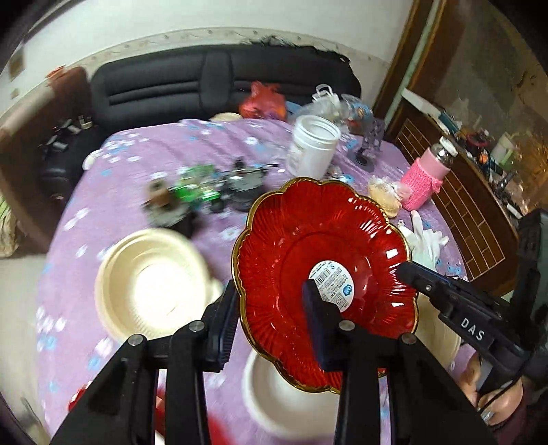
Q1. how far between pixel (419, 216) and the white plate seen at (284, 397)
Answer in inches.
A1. 16.9

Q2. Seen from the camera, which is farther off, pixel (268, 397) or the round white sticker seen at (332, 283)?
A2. pixel (268, 397)

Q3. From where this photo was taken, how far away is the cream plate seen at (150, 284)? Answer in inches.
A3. 9.5

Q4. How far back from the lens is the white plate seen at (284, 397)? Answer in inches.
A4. 7.8

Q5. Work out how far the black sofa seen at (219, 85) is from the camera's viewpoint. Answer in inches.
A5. 38.4

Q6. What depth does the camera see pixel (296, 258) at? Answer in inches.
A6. 6.1

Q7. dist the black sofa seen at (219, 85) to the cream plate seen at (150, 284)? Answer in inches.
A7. 46.3

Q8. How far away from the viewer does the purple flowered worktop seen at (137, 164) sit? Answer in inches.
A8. 14.2

